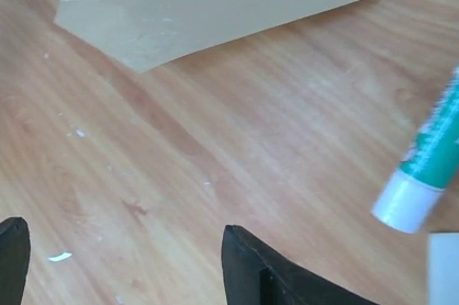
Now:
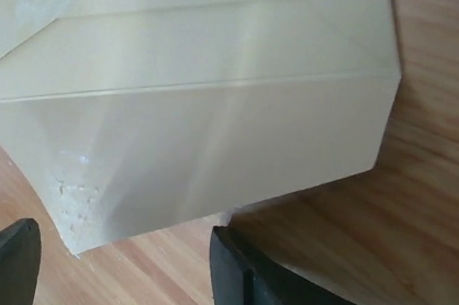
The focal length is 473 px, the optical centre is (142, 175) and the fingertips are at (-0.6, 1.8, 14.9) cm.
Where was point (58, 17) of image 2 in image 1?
out of view
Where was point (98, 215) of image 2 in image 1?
[174, 43]
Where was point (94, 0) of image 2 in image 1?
out of view
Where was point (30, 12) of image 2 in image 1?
out of view
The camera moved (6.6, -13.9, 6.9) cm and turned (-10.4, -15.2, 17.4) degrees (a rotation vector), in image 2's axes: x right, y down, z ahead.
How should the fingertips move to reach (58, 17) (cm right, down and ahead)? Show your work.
In image 1: out of view, so can't triangulate
Estimated depth ≈ 14.4 cm
Right of the camera = (x − centre x) × depth / focal length = (58 − 142) × 14.4 / 473 = -2.6 cm
Down from the camera = (y − centre y) × depth / focal length = (17 − 175) × 14.4 / 473 = -4.8 cm
Offset = (right, down, depth) − fingertips = (-2.6, -4.8, 14.4) − (-0.6, 1.8, 14.9) = (-2.0, -6.6, -0.5) cm
If I closed now, would that point be between the fingertips? no
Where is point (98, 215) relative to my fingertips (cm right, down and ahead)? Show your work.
In image 1: (174, 43)
Lens distortion: small
Corrected for the turn = (174, 43) rotated by (10.4, 15.2, -17.4) degrees = (250, -88)
Disparity in y = -88 − 215 = -303 px
Pixels from centre = -88 − 175 = -263 px
Depth = (focal length × move down − pixels from centre × move ahead) / disparity = (473 × (-13.9) − (-263) × 6.9) / (-303) = (-6574.7 − (-1814.7)) / (-303) = -4760 / (-303) = 15.7 cm
Right of the camera = (x − centre x) × depth / focal length = (98 − 142) × 15.7 / 473 = -1.5 cm
Down from the camera = (y − centre y) × depth / focal length = (215 − 175) × 15.7 / 473 = 1.3 cm
Offset = (right, down, depth) − fingertips = (-1.5, 1.3, 15.7) − (-0.6, 1.8, 14.9) = (-0.9, -0.5, 0.8) cm
If I closed now, would that point be between the fingertips? maybe
